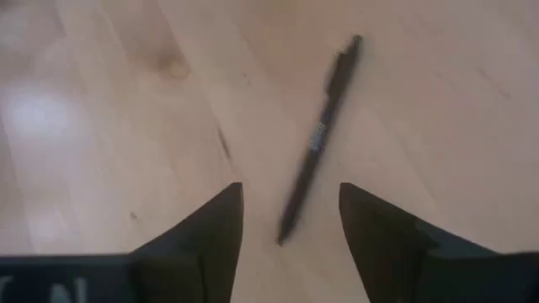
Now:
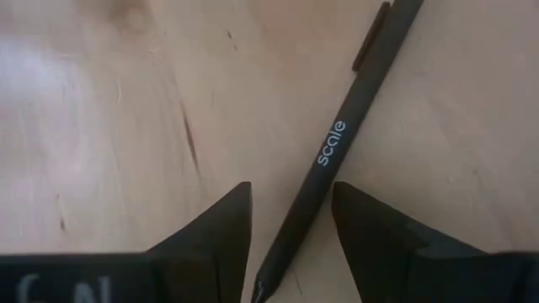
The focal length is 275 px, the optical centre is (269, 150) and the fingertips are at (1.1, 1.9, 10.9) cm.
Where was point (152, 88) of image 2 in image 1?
[196, 115]
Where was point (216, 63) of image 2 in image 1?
[238, 96]
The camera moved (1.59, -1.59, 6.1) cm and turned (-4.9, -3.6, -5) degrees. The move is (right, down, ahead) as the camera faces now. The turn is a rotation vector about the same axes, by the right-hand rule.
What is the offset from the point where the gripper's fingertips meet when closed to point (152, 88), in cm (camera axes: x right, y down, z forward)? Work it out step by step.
In image 1: (196, 115)
Lens distortion: small
Corrected for the turn = (196, 115) rotated by (4.9, 3.6, 5) degrees = (218, 86)
Disparity in x = 218 - 152 = 66 px
Pixels from centre = 218 - 269 = -51 px
Depth = (focal length · move right - pixels from centre · move ahead) / disparity = (275 · 1.59 - (-51) · 6.1) / 66 = (437.25 - (-311.1)) / 66 = 748.35 / 66 = 11.3 cm
Right of the camera = (x - centre x) · depth / focal length = (152 - 269) · 11.3 / 275 = -4.8 cm
Down from the camera = (y - centre y) · depth / focal length = (88 - 150) · 11.3 / 275 = -2.5 cm
From the fingertips = (right, down, depth) - fingertips = (-4.8, -2.5, 11.3) - (1.1, 1.9, 10.9) = (-5.9, -4.4, 0.4) cm
Between the fingers? no
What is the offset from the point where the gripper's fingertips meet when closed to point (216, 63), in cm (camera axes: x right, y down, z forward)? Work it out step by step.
In image 1: (238, 96)
Lens distortion: small
Corrected for the turn = (238, 96) rotated by (4.9, 3.6, 5) degrees = (261, 70)
Disparity in x = 261 - 216 = 45 px
Pixels from centre = 261 - 269 = -8 px
Depth = (focal length · move right - pixels from centre · move ahead) / disparity = (275 · 1.59 - (-8) · 6.1) / 45 = (437.25 - (-48.8)) / 45 = 486.05 / 45 = 10.8 cm
Right of the camera = (x - centre x) · depth / focal length = (216 - 269) · 10.8 / 275 = -2.1 cm
Down from the camera = (y - centre y) · depth / focal length = (63 - 150) · 10.8 / 275 = -3.4 cm
From the fingertips = (right, down, depth) - fingertips = (-2.1, -3.4, 10.8) - (1.1, 1.9, 10.9) = (-3.2, -5.3, -0.1) cm
Between the fingers? no
